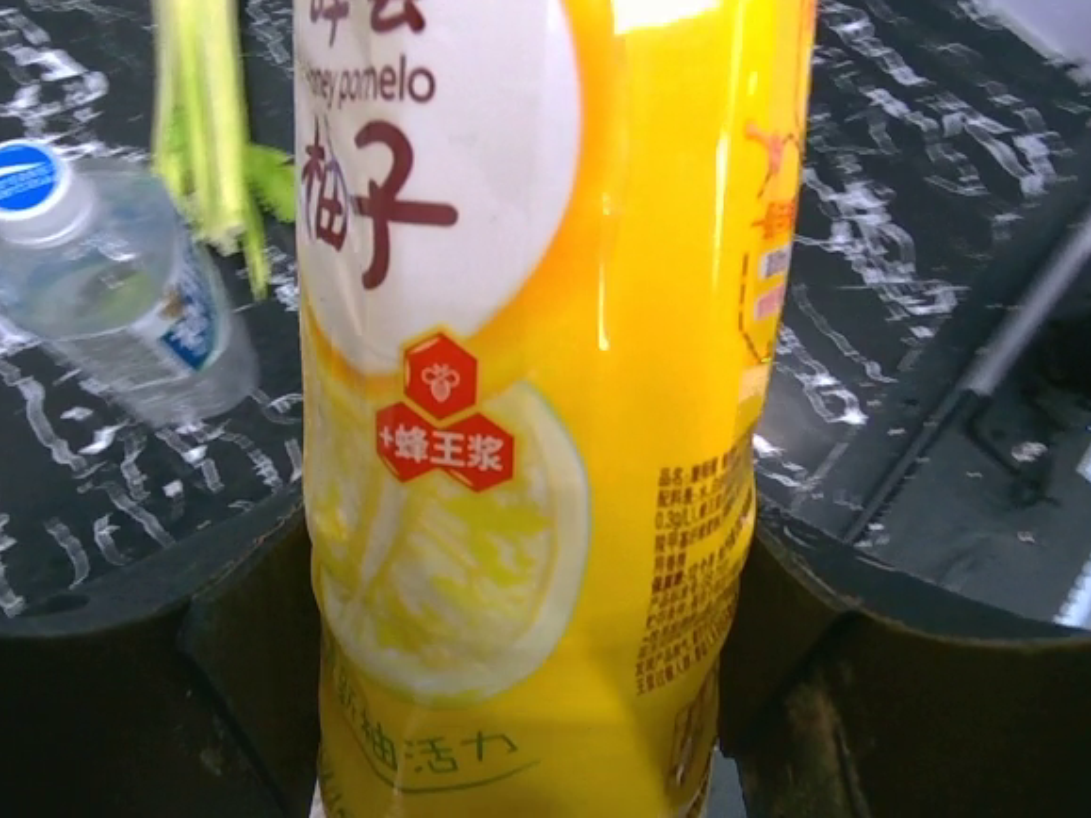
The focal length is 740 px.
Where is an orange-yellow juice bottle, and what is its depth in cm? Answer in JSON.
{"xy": [551, 102], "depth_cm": 6.3}
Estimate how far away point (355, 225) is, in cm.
7.0
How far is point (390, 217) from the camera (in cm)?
6.7
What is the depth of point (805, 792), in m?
0.08
